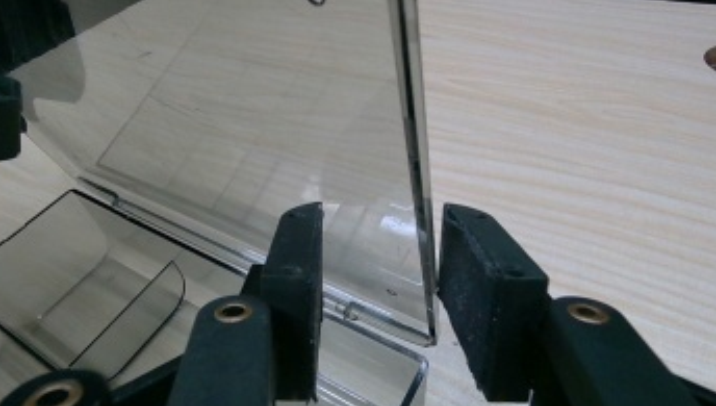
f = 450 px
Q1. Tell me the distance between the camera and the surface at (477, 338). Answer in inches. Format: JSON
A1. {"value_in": 3.2}

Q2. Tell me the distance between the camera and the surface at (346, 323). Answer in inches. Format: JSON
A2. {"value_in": 5.4}

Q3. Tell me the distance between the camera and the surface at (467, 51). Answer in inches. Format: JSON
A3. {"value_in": 13.7}

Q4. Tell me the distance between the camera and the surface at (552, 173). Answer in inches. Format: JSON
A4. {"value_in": 9.8}

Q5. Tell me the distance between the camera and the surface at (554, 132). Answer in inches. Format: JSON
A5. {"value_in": 10.7}

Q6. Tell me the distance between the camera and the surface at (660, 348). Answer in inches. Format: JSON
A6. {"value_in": 6.9}

